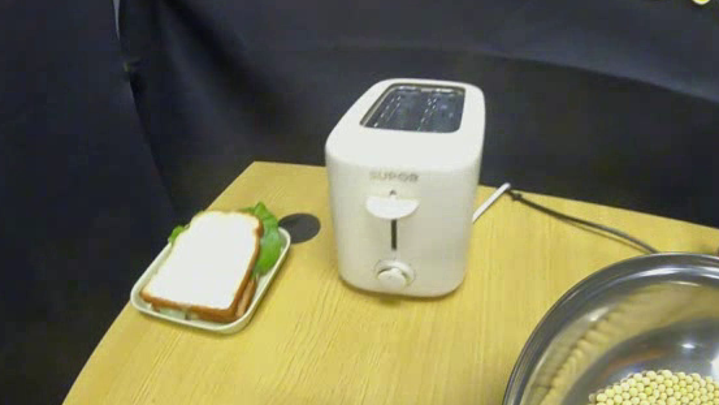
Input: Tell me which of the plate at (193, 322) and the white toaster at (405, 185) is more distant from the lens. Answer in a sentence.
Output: Checking the plate at (193, 322) against the white toaster at (405, 185), the farther from the camera turns out to be the plate.
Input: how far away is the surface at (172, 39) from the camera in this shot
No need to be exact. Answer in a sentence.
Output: The surface at (172, 39) appears at a camera distance of 23in.
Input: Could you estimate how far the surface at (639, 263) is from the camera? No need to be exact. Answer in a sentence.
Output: The camera sees the surface at (639, 263) at a depth of 7in.
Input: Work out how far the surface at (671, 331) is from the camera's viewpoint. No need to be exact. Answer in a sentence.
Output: Relative to the camera, the surface at (671, 331) sits at a depth of 7in.
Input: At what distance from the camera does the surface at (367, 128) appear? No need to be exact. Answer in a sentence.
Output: Seen from the camera, the surface at (367, 128) lies at a depth of 14in.
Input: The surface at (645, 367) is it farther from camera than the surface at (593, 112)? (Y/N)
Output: N.
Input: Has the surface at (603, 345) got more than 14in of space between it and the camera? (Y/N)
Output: N.
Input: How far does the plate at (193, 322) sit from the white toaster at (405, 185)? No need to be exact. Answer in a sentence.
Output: The distance of the white toaster at (405, 185) from the plate at (193, 322) is about 9in.
